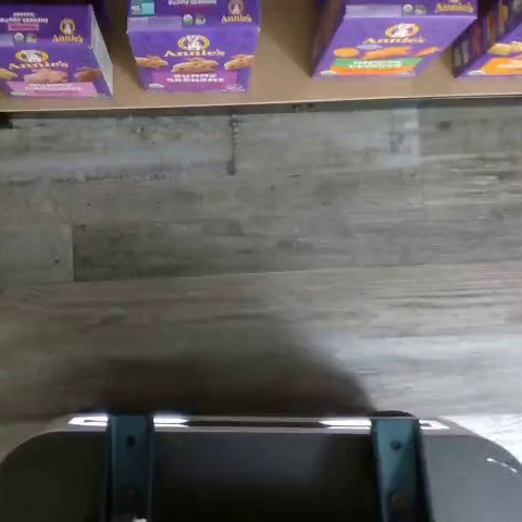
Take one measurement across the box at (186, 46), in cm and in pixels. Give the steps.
True size ≈ 13.7 cm
Edges: (131, 46), (256, 46)
Size in the image = 256 - 131 = 125 px
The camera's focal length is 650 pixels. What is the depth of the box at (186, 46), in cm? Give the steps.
Depth = focal length * true size / size in the image = 650 * 13.7 / 125 = 71.2 cm
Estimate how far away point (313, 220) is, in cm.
94.0
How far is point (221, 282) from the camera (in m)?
0.938
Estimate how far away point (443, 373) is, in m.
0.927
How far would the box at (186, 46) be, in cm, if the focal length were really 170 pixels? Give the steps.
Depth = focal length * true size / size in the image = 170 * 13.7 / 125 = 18.6 cm
